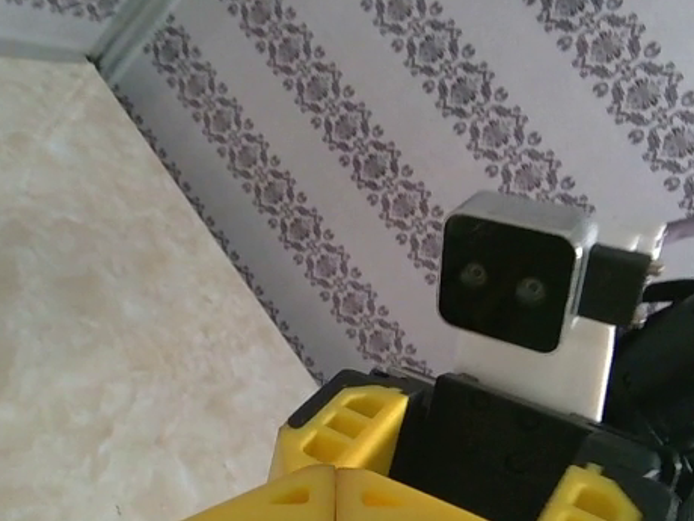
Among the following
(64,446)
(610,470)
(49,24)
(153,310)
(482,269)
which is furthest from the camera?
(49,24)

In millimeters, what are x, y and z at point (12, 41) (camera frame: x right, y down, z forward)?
(-394, -258, 692)

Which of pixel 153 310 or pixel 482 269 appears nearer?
pixel 482 269

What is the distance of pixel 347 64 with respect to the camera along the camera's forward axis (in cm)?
71.3

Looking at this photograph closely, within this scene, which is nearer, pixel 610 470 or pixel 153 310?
pixel 610 470

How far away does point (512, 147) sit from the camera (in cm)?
66.1

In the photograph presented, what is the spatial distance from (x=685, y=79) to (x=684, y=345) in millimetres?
457

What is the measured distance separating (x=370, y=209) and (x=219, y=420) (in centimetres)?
31.3

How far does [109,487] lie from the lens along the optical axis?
45.4 centimetres

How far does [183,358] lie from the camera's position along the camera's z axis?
0.592m

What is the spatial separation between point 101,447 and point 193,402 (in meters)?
0.112

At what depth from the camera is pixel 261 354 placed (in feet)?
2.270

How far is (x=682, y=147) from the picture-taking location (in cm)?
60.0

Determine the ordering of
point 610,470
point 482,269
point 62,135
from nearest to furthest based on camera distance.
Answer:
1. point 610,470
2. point 482,269
3. point 62,135

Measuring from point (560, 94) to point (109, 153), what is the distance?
50.9 cm

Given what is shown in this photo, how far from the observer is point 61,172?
61.6 cm

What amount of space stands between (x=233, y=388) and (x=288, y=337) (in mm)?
200

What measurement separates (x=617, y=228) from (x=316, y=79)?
1.982ft

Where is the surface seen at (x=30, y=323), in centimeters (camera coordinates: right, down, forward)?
(-26.5, 5.3, 48.6)

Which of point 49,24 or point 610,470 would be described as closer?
point 610,470

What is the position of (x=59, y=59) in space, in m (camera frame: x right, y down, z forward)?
(-0.364, -0.254, 0.745)

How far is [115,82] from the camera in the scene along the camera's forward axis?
834 millimetres

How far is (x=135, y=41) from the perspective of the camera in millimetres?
806
